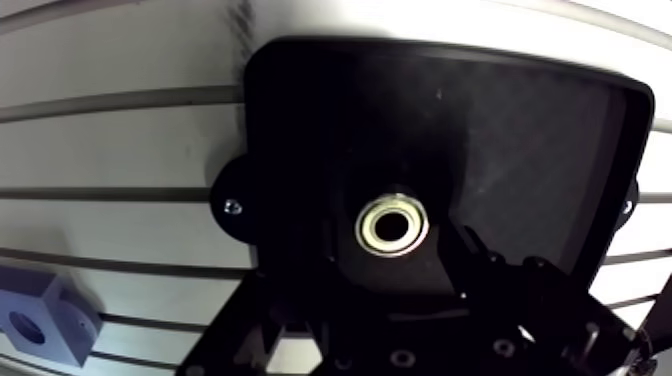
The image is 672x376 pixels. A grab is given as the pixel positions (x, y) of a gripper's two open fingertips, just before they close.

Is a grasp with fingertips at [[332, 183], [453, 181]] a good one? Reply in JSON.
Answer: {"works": false, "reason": "slips"}

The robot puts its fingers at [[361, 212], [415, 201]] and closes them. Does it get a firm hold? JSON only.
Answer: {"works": false, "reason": "too_narrow"}

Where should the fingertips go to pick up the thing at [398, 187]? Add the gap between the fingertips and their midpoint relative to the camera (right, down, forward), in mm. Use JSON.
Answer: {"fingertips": [[333, 228], [444, 199]], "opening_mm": 56, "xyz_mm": [32, 11, 181]}

